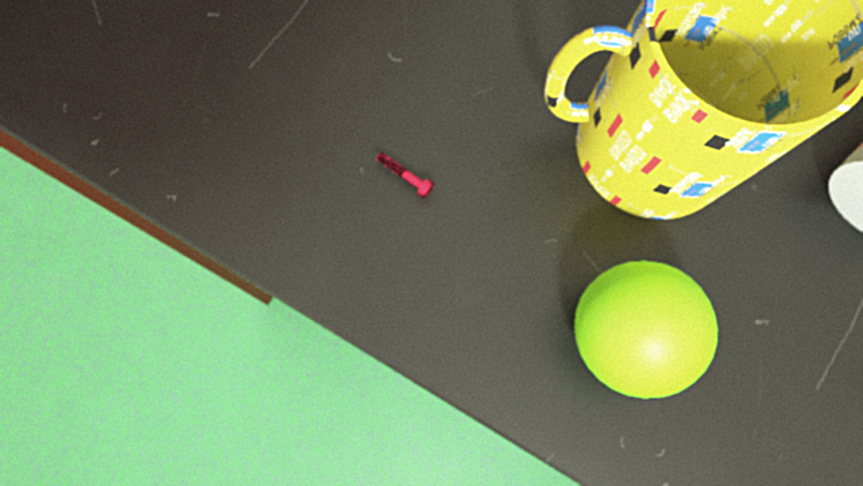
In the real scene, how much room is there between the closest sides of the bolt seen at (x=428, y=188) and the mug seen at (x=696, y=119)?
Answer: About 7.5 cm.
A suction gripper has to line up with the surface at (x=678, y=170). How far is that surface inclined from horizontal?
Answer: About 90°.
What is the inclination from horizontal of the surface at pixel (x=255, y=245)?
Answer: About 0°.
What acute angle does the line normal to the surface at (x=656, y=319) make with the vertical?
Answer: About 9°.
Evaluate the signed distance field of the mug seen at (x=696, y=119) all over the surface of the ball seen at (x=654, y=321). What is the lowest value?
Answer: About 3.6 cm.
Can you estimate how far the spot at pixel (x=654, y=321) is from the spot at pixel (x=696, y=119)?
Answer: About 9.0 cm.
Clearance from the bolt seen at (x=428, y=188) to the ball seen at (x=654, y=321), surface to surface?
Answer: About 10.2 cm.
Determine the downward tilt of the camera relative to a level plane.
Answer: About 76°.
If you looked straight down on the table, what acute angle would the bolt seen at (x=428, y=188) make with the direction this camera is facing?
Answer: About 57°.
